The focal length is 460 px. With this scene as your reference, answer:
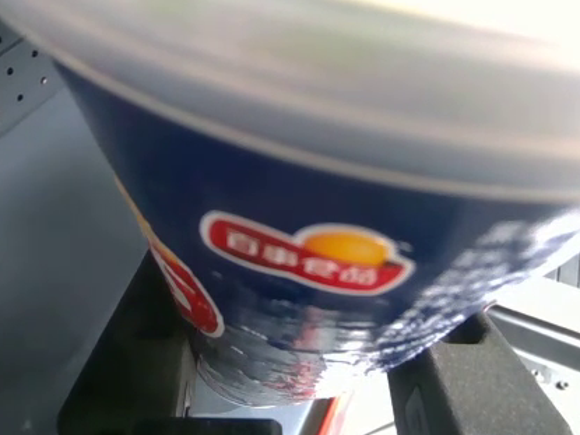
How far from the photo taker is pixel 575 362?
0.489 meters

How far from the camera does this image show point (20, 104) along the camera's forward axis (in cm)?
33.7

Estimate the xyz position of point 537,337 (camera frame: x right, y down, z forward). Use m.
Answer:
(0.256, 0.125, 0.495)

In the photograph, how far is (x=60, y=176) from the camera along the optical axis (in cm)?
31.6

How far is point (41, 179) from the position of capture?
313 mm

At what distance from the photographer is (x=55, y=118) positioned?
1.162ft

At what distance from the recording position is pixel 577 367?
48.8 centimetres

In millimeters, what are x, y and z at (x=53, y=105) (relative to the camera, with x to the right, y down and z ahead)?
(-195, -93, 362)

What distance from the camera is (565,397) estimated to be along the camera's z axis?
476 mm

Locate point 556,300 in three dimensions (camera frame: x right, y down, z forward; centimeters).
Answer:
(28.2, 8.8, 50.7)

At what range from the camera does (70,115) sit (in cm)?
36.0

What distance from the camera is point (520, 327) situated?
0.496 meters
